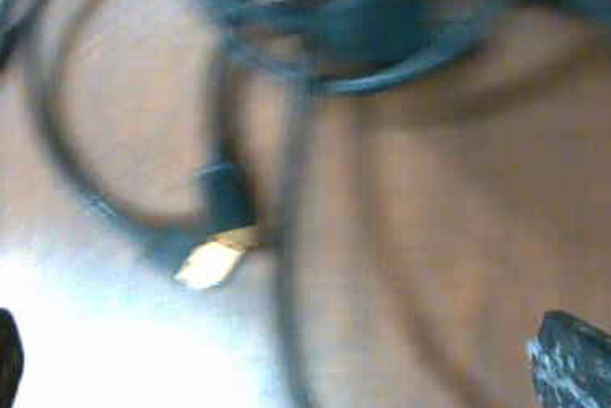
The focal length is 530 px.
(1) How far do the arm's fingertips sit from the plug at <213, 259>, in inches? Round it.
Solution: ~3 in
